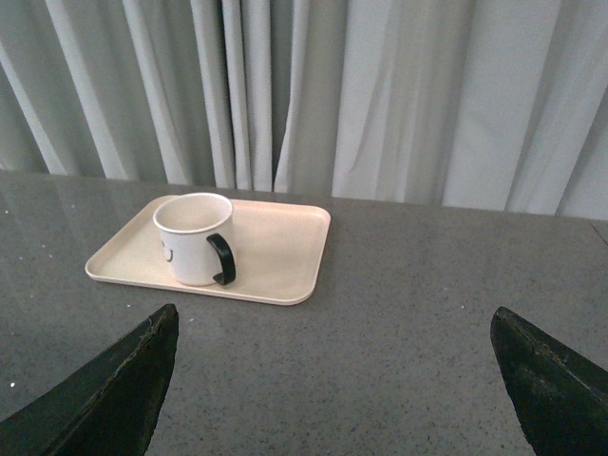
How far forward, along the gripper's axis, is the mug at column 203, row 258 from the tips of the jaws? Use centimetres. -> Something like 29.7 cm.
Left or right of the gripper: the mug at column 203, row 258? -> It's left for the mug at column 203, row 258.
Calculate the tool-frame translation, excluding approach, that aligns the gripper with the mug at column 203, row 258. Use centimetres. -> It's 12.8 cm to the left and 18.2 cm down.
